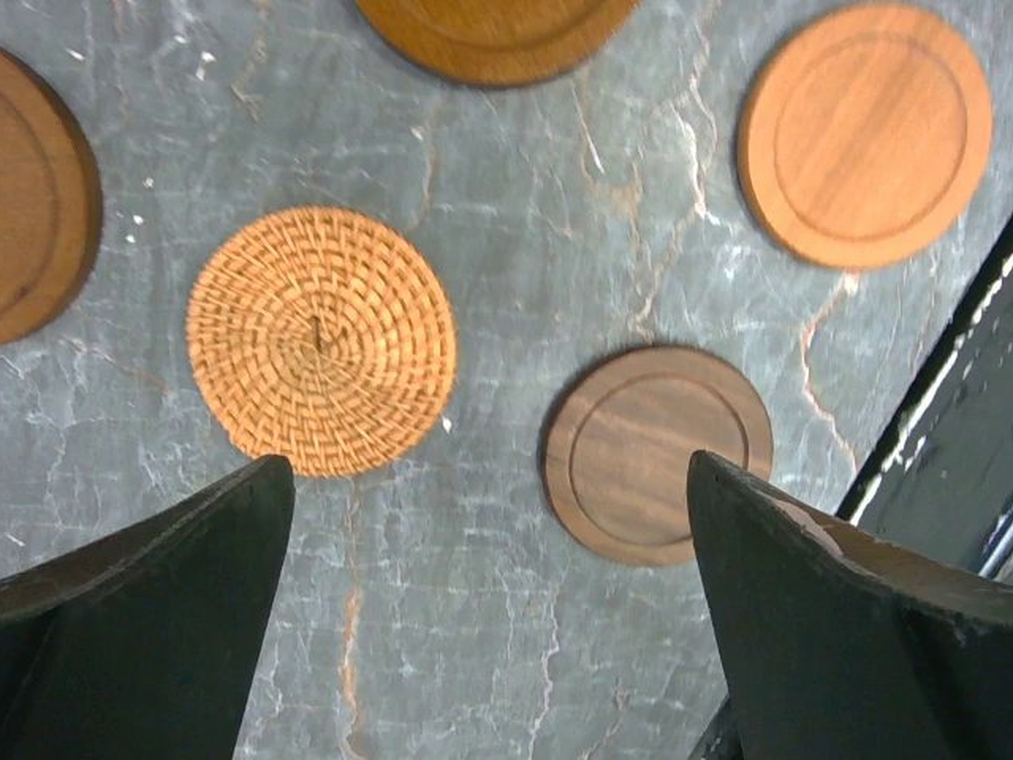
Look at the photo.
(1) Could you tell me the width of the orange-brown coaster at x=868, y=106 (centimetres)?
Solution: 9.0 centimetres
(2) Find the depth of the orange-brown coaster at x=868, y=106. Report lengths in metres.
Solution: 0.237 metres
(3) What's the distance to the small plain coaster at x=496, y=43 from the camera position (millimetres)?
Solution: 223 millimetres
